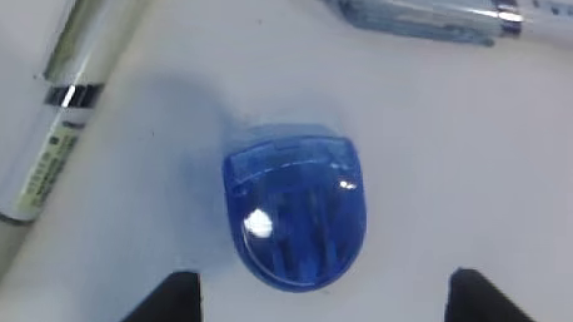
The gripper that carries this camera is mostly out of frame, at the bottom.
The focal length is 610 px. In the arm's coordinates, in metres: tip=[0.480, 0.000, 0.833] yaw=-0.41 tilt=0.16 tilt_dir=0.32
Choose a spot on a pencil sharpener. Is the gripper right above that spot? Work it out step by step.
Pencil sharpener: at (294, 204)
Where the gripper would land: (303, 232)
Error right in the picture: about -0.002 m
Error up in the picture: about 0.008 m
Picture right, in the arm's axes = (cos(yaw), sin(yaw)) = (cos(-0.41), sin(-0.41)) = (0.917, -0.399)
Picture up, in the arm's axes = (-sin(yaw), cos(yaw)) = (0.399, 0.917)
Move = error right * picture right + error up * picture up = -0.002 * (0.917, -0.399) + 0.008 * (0.399, 0.917) = (0.001, 0.008) m
Target = tip + move = (0.480, 0.000) + (0.001, 0.008) = (0.481, 0.008) m
Length of the move = sqrt(0.001^2 + 0.008^2) = 0.008 m
Lined up (within 0.02 m)? 0.008 < 0.02, so yes
